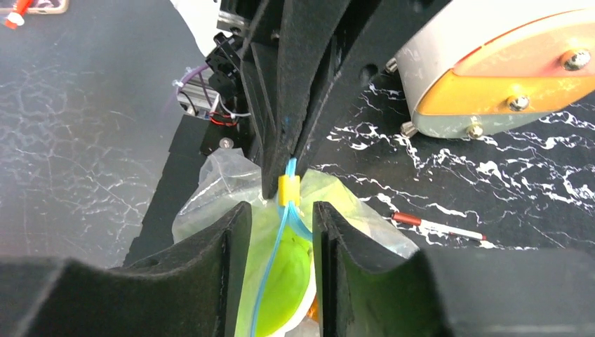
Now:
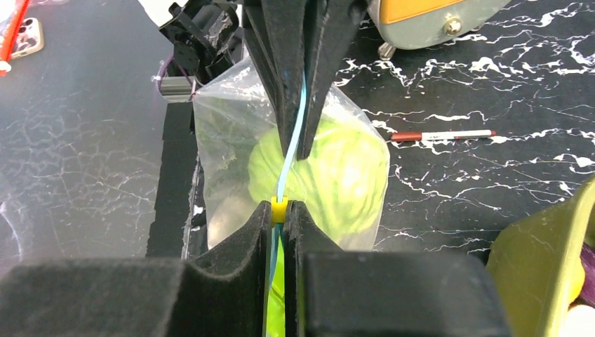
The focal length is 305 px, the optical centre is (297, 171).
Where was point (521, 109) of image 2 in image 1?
[512, 221]
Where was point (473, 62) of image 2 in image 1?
[481, 164]
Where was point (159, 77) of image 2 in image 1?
[181, 83]
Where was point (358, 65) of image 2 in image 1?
[378, 134]
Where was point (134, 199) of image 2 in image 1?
[122, 207]
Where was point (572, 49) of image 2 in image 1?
[565, 177]
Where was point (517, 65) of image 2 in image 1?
[517, 178]
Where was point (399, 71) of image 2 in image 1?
[414, 151]
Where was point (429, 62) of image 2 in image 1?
[442, 151]
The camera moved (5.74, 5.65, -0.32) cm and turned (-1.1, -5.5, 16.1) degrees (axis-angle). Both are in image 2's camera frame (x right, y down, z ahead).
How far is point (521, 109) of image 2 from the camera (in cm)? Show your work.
Same point in image 1: (512, 221)
Lens distortion: small
With the camera's turn undone = (512, 221) rotated by (1.1, 5.5, -16.1) degrees = (564, 148)
Disparity in x = 564 - 521 = 43 px
Pixels from centre = 564 - 297 = 267 px
Depth = (focal length * move right - pixels from centre * move ahead) / disparity = (305 * 5.74 - 267 * (-0.32)) / 43 = (1750.7 - (-85.44)) / 43 = 1836.14 / 43 = 42.7 cm
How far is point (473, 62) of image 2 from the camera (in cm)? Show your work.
Same point in image 1: (481, 164)
Lens distortion: small
With the camera's turn undone = (481, 164) rotated by (1.1, 5.5, -16.1) degrees = (513, 99)
Disparity in x = 513 - 473 = 40 px
Pixels from centre = 513 - 297 = 216 px
Depth = (focal length * move right - pixels from centre * move ahead) / disparity = (305 * 5.74 - 216 * (-0.32)) / 40 = (1750.7 - (-69.12)) / 40 = 1819.82 / 40 = 45.5 cm
